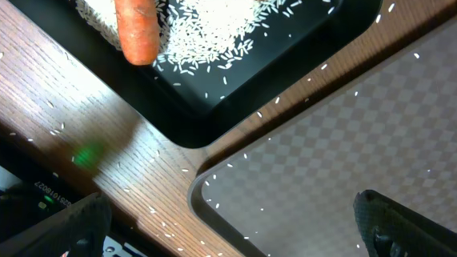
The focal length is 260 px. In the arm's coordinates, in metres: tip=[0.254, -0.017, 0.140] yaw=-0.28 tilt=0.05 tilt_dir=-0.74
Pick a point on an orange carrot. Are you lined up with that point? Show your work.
Orange carrot: pixel (136, 11)
Spot straight below the gripper: (225, 74)
Error right in the picture ≈ -0.060 m
Error up in the picture ≈ 0.054 m
Picture right, in the arm's axes = (cos(yaw), sin(yaw)) = (cos(-0.28), sin(-0.28)) = (0.961, -0.276)
Picture up, in the arm's axes = (-sin(yaw), cos(yaw)) = (0.276, 0.961)
Move = error right · picture right + error up · picture up = -0.060 · (0.961, -0.276) + 0.054 · (0.276, 0.961) = (-0.043, 0.068) m
New position = tip + move = (0.254, -0.017) + (-0.043, 0.068) = (0.211, 0.051) m
Length of the move = √((-0.043)² + 0.068²) = 0.080 m
Lined up (within 0.02 m)? 0.080 ≥ 0.02, so no
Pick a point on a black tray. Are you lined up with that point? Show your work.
Black tray: pixel (193, 118)
Spot straight below the gripper: (225, 74)
Error right in the picture ≈ -0.030 m
Error up in the picture ≈ -0.042 m
Picture right, in the arm's axes = (cos(yaw), sin(yaw)) = (cos(-0.28), sin(-0.28)) = (0.961, -0.276)
Picture up, in the arm's axes = (-sin(yaw), cos(yaw)) = (0.276, 0.961)
Move = error right · picture right + error up · picture up = -0.030 · (0.961, -0.276) + (-0.042) · (0.276, 0.961) = (-0.040, -0.032) m
New position = tip + move = (0.254, -0.017) + (-0.040, -0.032) = (0.214, -0.049) m
Length of the move = √((-0.040)² + (-0.032)²) = 0.051 m
Lined up (within 0.02 m)? 0.051 ≥ 0.02, so no
